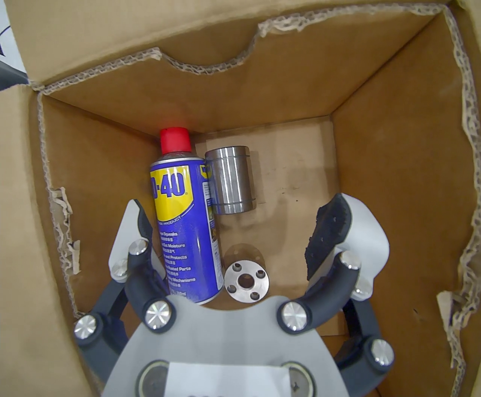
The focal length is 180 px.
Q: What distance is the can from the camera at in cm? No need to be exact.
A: About 18 cm.
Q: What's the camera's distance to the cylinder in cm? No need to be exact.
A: About 18 cm.
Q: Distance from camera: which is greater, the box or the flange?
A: The flange.
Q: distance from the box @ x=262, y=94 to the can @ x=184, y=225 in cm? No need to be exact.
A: About 14 cm.
